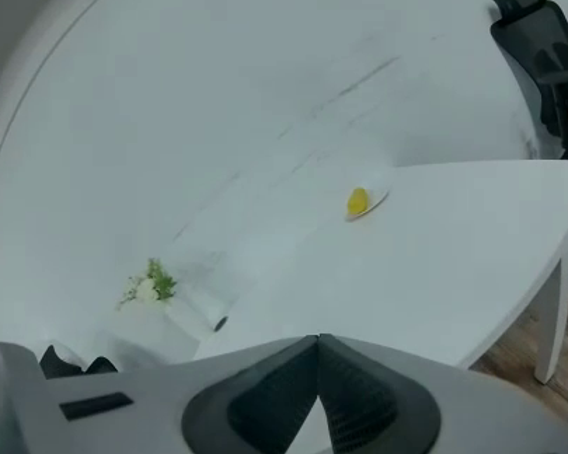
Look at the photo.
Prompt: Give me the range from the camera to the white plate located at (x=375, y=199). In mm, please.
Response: 594 mm

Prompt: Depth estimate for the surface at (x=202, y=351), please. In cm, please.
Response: 66.3 cm

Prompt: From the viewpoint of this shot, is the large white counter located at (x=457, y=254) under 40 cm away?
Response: Yep

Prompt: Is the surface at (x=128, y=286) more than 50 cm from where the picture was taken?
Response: Yep

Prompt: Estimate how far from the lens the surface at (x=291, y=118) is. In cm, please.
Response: 65.9 cm

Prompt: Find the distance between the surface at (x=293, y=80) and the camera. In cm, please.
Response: 63.0 cm

